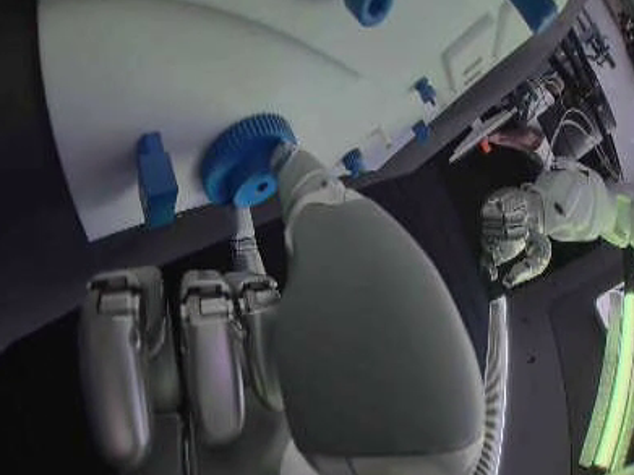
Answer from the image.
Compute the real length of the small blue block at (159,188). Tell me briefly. Judging from the image, the small blue block at (159,188) is about 3.2 cm long.
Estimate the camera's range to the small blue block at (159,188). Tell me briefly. The small blue block at (159,188) has a depth from the camera of 7.0 cm.
